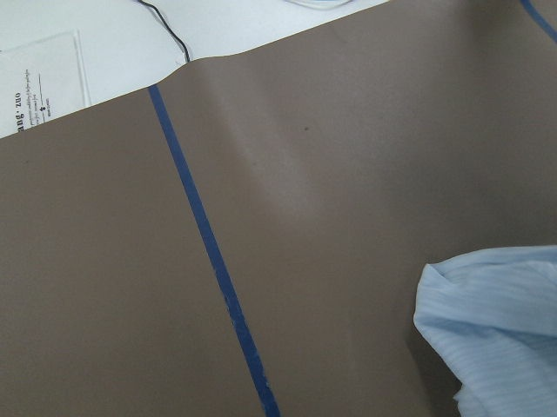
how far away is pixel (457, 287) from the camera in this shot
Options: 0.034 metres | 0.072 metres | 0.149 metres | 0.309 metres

0.309 metres

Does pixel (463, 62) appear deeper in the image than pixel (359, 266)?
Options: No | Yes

Yes

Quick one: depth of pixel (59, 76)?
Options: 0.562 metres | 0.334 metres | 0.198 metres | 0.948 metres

0.562 metres

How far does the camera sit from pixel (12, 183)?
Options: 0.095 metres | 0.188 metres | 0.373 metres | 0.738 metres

0.373 metres

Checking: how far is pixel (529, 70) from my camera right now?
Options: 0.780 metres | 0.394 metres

0.394 metres

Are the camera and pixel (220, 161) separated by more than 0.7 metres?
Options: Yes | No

No

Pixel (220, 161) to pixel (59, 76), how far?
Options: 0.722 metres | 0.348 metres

0.348 metres

